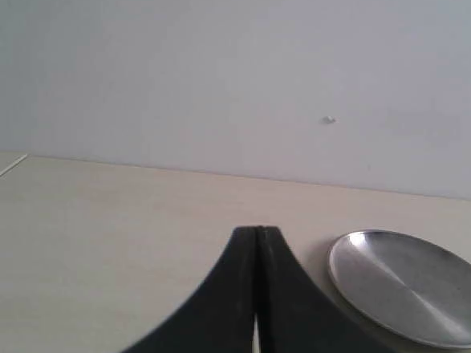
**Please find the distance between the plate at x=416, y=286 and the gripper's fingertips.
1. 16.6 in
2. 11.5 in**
1

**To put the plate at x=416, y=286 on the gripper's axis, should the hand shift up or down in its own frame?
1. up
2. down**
2

